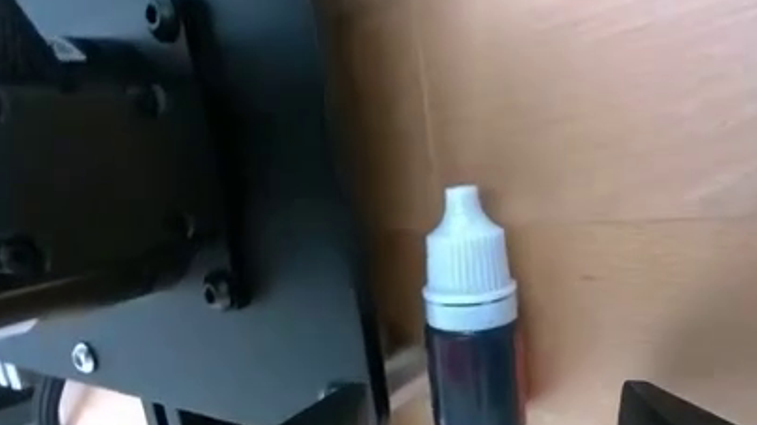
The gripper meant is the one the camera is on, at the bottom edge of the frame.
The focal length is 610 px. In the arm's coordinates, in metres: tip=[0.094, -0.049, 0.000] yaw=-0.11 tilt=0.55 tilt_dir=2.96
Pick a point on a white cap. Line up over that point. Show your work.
White cap: at (467, 261)
Going straight down, the gripper lands at: (492, 393)
Offset right in the picture: about -0.007 m
Offset up in the picture: about 0.024 m
Picture right, in the arm's axes = (cos(yaw), sin(yaw)) = (cos(-0.11), sin(-0.11)) = (0.994, -0.110)
Picture up, in the arm's axes = (-sin(yaw), cos(yaw)) = (0.110, 0.994)
Move = offset right * picture right + offset up * picture up = -0.007 * (0.994, -0.110) + 0.024 * (0.110, 0.994) = (-0.004, 0.025) m
Goal = tip + move = (0.094, -0.049) + (-0.004, 0.025) = (0.090, -0.024) m
Distance to move = sqrt((-0.004)^2 + 0.025^2) = 0.025 m
Lined up already (within 0.02 m)? 0.025 >= 0.02, so no
